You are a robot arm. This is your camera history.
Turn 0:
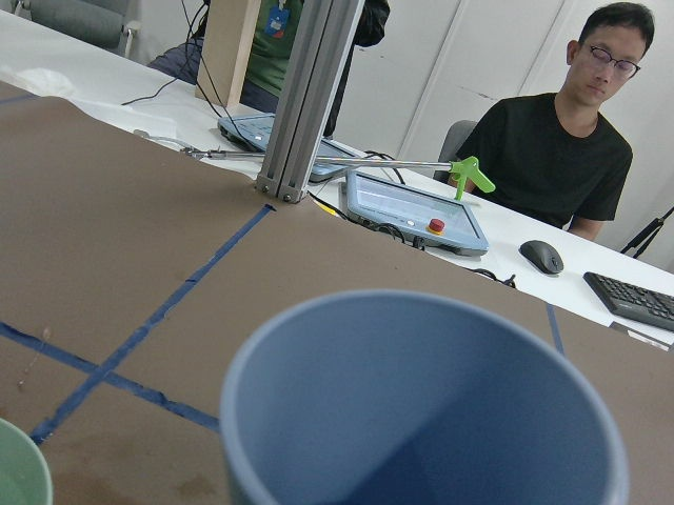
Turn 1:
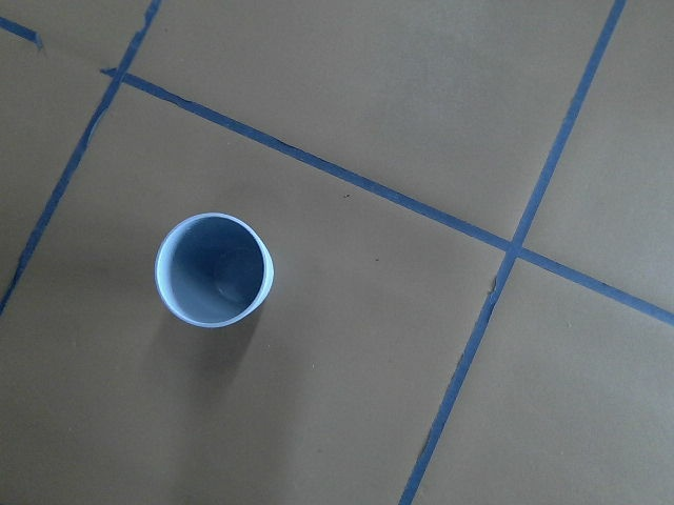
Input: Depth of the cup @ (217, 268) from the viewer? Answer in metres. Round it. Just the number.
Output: 0.4
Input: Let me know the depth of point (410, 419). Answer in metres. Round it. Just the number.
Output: 0.4
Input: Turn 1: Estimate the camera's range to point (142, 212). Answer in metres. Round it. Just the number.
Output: 0.4
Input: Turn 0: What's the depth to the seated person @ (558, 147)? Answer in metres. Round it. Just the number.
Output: 1.4
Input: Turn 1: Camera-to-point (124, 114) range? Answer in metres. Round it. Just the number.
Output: 0.5
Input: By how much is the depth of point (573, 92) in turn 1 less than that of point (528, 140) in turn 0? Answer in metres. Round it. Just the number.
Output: 1.0
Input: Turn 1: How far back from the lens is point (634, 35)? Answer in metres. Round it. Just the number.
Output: 0.5
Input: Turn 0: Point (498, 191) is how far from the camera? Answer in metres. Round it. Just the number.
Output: 1.5
